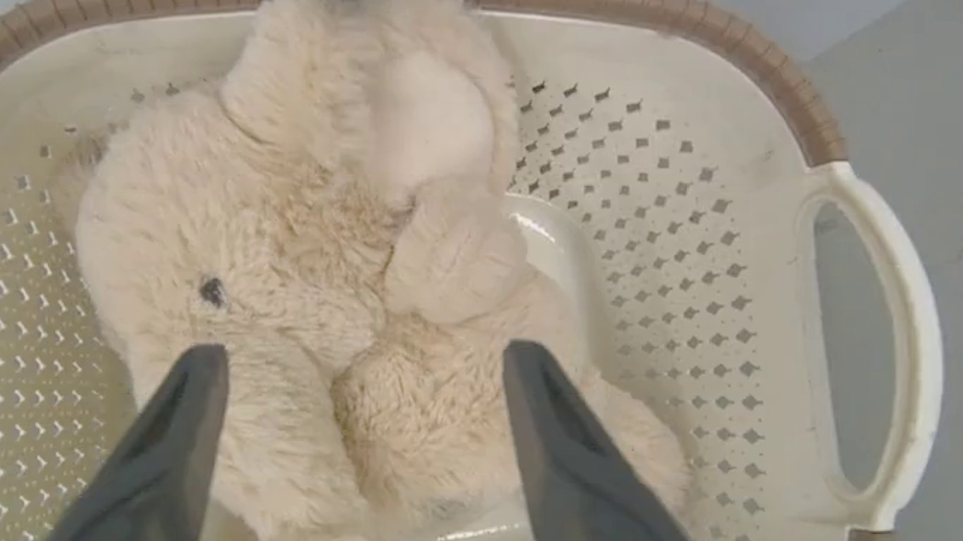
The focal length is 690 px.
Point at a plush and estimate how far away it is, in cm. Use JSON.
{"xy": [281, 227], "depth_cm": 20.1}
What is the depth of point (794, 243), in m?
0.240
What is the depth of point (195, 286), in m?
0.205
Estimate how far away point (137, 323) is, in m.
0.214
